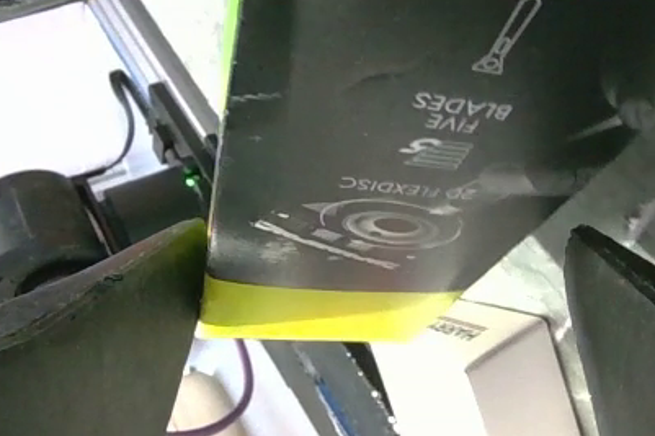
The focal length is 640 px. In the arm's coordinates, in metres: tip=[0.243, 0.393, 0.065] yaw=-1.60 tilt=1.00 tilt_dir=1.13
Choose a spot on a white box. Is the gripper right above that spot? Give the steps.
White box: pixel (479, 394)
Going straight down, the gripper lands at: (383, 237)
Offset right in the picture ≈ 0.014 m
Offset up in the picture ≈ -0.055 m
Picture right, in the arm's axes = (cos(yaw), sin(yaw)) = (cos(-1.60), sin(-1.60)) = (-0.029, -1.000)
Picture up, in the arm's axes = (-sin(yaw), cos(yaw)) = (1.000, -0.029)
Move = offset right × picture right + offset up × picture up = 0.014 × (-0.029, -1.000) + (-0.055) × (1.000, -0.029) = (-0.055, -0.012) m
Goal = tip + move = (0.243, 0.393) + (-0.055, -0.012) = (0.188, 0.381) m
Length of the move = √((-0.055)² + (-0.012)²) = 0.056 m
Lined up (within 0.02 m)? 0.056 ≥ 0.02, so no
